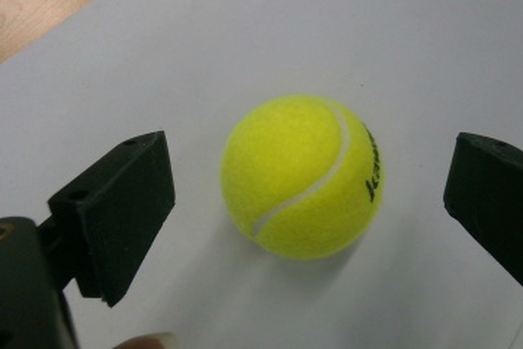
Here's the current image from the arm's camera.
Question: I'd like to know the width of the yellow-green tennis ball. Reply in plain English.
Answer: The yellow-green tennis ball has a width of 5.9 centimetres.

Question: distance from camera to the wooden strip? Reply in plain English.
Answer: The estimated depth of the wooden strip from the camera is 21.5 centimetres.

